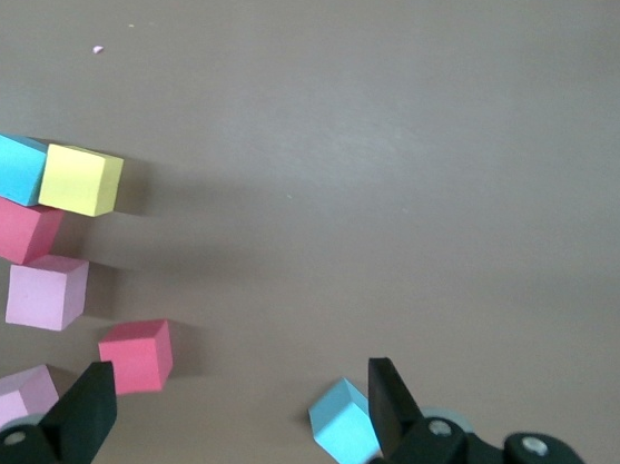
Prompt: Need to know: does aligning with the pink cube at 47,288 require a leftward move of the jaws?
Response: Yes.

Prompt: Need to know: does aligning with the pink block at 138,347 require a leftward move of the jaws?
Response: Yes.

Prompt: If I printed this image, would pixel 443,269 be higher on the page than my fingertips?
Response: Yes.

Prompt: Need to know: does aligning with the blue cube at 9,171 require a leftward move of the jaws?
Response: Yes.

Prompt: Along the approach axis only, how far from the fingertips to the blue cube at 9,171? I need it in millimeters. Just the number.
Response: 280

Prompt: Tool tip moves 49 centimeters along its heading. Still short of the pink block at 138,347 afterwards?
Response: No.

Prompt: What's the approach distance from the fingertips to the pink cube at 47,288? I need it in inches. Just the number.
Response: 11.1

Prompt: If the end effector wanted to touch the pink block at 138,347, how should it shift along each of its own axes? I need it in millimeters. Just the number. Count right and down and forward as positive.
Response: [-127, 121, 279]

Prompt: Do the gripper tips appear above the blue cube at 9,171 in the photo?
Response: No.

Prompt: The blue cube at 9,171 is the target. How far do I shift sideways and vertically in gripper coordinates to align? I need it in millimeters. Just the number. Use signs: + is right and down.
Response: [-251, -64]

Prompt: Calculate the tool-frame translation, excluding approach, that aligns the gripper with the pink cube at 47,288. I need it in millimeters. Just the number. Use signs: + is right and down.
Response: [-220, 58]

